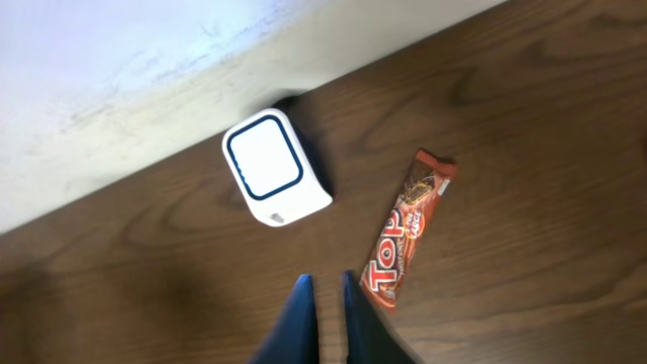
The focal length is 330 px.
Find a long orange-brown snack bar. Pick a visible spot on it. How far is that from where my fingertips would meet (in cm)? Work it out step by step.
Where the fingertips would meet: at (319, 301), depth: about 9.5 cm
Long orange-brown snack bar: at (430, 176), depth: about 38.4 cm
Forward = object depth - fingertip depth = 38.4 - 9.5 = 28.9 cm
Right of the fingertips: about 12.9 cm
Down from the fingertips: about -4.0 cm
Total distance = sqrt(forward^2 + right^2 + down^2) = sqrt(28.9^2 + 12.9^2 + (-4.0)^2) = 31.9 cm
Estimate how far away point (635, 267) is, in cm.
30.6
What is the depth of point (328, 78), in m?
0.45
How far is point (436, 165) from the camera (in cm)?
38.5
